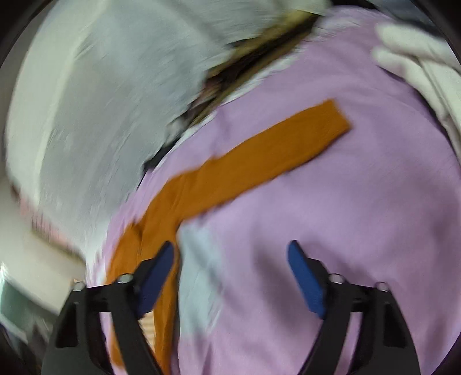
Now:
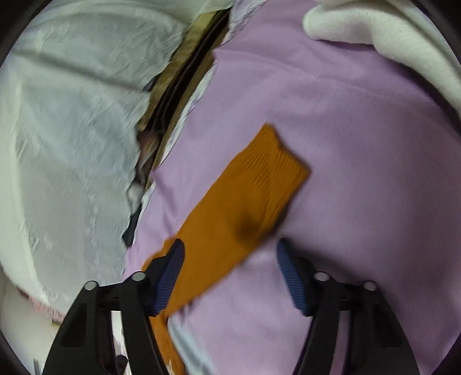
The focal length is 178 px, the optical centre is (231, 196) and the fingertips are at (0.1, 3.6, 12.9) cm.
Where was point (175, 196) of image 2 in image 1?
[233, 127]
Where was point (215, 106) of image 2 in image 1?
[294, 78]
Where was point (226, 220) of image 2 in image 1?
[280, 147]
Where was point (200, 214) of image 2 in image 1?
[255, 141]
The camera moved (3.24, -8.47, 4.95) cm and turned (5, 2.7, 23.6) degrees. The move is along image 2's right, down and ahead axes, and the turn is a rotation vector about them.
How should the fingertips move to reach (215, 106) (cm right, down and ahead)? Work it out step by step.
Same point in image 1: (294, 78)
Lens distortion: too large to triangulate
Depth by eye ~ 21.2 cm
Right of the camera ~ -2.1 cm
Down from the camera ~ -11.8 cm
From the fingertips = (right, down, depth) - fingertips = (-2.1, -11.8, 21.2) - (0.1, 3.6, 12.9) = (-2.2, -15.4, 8.3) cm
Between the fingers? no
